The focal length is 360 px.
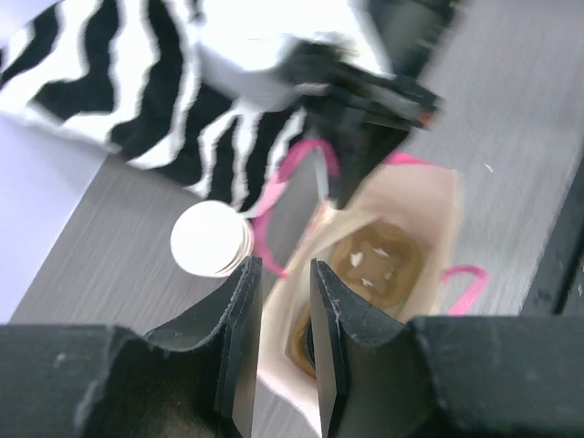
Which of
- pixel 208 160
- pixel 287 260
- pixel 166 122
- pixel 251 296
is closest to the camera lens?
pixel 251 296

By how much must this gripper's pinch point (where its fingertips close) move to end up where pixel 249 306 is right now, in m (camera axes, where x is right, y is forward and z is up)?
(-0.009, -0.045, -0.007)

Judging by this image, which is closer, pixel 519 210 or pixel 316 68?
pixel 316 68

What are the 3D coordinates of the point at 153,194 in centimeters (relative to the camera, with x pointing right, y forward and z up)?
(-23.8, 61.2, 4.5)

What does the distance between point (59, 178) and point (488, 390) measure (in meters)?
0.704

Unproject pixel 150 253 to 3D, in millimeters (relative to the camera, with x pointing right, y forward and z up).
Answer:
(-233, 584, -53)

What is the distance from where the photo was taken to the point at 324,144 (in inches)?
9.16

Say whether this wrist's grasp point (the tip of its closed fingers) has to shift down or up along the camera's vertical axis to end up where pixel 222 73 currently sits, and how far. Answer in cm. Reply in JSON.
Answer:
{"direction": "up", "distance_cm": 7.7}

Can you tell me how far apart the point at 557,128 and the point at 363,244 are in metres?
0.319

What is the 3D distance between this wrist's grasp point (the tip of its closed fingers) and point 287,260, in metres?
0.383

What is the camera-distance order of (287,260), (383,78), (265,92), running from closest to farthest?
(265,92)
(383,78)
(287,260)

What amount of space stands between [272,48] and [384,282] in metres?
0.401

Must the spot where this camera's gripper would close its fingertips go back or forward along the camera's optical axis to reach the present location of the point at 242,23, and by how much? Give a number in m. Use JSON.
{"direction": "back", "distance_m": 0.023}

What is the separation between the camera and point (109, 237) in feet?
1.998

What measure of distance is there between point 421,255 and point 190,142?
0.332 meters

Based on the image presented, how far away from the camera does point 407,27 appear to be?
179 millimetres

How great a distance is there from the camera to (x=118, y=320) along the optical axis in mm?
564

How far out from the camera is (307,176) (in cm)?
55.8

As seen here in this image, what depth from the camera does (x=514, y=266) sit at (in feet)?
1.513

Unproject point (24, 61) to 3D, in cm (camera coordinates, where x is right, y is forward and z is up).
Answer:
(-32.8, 43.3, 19.5)

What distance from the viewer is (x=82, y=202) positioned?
2.104 feet

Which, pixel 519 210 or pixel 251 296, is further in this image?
pixel 519 210

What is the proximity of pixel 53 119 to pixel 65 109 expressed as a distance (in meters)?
0.021

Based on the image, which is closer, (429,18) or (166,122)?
(429,18)

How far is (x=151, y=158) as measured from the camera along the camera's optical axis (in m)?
0.460

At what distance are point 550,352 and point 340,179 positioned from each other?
21.8cm

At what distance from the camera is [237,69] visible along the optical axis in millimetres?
131
